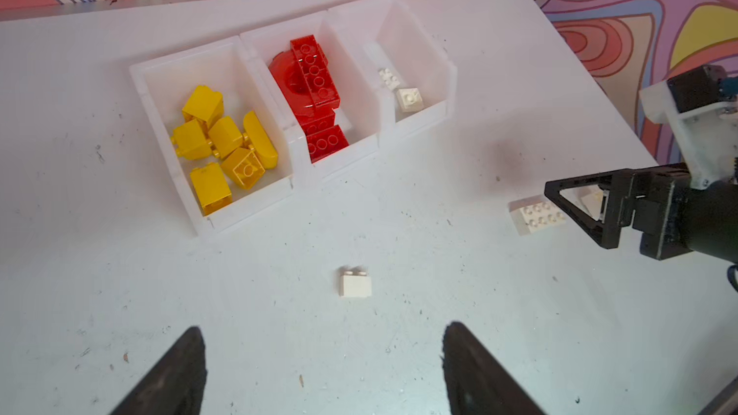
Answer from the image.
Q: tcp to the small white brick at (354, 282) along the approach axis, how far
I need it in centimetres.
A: 20.1cm along the approach axis.
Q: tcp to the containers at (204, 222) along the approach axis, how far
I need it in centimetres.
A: 20.0cm along the approach axis.
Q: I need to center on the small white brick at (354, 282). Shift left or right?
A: Going by the photo, right.
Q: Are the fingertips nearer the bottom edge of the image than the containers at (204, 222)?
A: Yes.
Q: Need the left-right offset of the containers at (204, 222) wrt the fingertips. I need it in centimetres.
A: 11.0cm left.
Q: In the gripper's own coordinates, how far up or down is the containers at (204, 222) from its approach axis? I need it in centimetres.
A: The gripper should go 10.6cm down.
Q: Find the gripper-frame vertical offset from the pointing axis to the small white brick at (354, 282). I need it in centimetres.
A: Move the gripper 18.3cm down.
